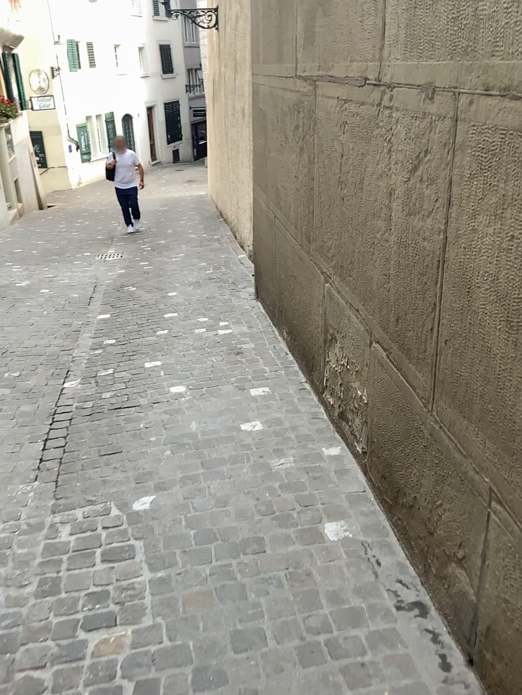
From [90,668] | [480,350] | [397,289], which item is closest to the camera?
[480,350]

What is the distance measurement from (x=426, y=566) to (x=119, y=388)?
7.70ft

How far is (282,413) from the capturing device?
353 cm

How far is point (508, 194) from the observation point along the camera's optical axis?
1.43 meters

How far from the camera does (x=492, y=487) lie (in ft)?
5.38

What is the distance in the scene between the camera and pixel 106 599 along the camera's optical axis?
225cm

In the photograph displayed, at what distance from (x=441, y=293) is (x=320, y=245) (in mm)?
1549

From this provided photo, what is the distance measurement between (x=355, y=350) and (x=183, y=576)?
3.75 ft

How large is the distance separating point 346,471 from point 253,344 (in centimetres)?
187

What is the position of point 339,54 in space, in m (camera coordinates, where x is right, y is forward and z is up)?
(0.31, 2.66, 1.16)

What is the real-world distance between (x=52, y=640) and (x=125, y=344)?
9.54ft

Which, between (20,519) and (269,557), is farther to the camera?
(20,519)

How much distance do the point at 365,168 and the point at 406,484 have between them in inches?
44.7

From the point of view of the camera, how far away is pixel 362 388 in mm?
2793

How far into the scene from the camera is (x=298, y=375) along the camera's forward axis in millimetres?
4050

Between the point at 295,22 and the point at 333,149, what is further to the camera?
the point at 295,22

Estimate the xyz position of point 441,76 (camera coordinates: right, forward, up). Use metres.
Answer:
(0.46, 1.73, 0.70)

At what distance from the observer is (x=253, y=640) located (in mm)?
2019

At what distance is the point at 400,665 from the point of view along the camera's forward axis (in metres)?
1.89

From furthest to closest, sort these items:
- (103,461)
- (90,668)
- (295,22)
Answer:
(295,22) → (103,461) → (90,668)

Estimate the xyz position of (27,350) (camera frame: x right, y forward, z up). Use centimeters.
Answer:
(-167, 483, -2)

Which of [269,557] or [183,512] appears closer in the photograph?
[269,557]

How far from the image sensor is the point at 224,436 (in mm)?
3324
